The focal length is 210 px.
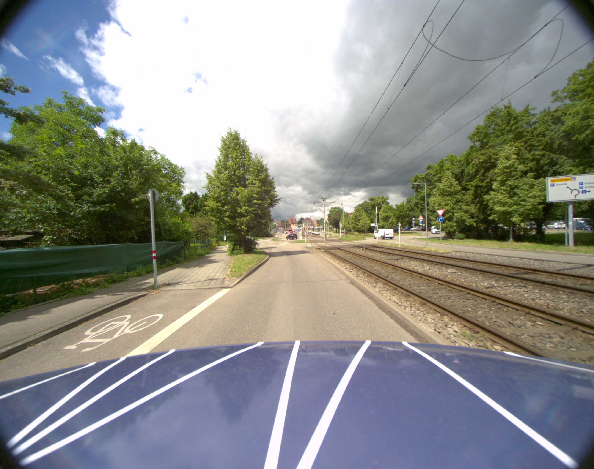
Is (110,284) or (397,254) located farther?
(397,254)

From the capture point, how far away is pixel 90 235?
10182mm

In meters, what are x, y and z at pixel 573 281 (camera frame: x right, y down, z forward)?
(7.88, 1.28, 5.97)

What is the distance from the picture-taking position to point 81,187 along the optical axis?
356 inches

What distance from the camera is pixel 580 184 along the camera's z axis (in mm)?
11353

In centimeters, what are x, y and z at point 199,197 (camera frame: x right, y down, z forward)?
(-2418, -970, 5116)

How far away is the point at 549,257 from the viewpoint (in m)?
10.5

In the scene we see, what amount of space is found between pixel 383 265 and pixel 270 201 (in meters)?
9.69

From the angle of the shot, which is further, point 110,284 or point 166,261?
point 166,261

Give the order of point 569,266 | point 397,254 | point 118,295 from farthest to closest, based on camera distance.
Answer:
1. point 397,254
2. point 569,266
3. point 118,295

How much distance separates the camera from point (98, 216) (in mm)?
9818

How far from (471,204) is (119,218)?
37.5m

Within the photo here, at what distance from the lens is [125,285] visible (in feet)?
23.2

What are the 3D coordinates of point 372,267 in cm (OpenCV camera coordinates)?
(364, 150, 1028)

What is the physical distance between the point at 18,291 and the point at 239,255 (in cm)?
1138

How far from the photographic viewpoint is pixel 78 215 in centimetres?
798

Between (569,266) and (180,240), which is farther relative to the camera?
(180,240)

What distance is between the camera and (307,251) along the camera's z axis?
17983 millimetres

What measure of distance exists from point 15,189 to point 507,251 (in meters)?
21.8

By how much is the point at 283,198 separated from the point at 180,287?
39.0 feet

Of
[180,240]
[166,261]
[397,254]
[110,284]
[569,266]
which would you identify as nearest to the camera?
[110,284]

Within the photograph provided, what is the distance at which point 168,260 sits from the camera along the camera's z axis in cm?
1095

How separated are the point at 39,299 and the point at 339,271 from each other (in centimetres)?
902
